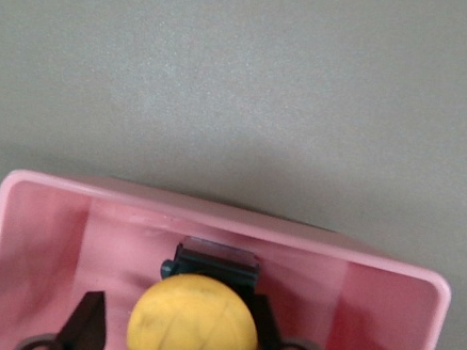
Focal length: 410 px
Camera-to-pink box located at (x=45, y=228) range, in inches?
6.3 inches
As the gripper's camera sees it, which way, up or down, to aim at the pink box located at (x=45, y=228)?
up
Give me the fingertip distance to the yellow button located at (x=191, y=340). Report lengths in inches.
1.8 inches
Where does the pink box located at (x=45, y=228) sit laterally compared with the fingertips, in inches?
left by 2.0 inches
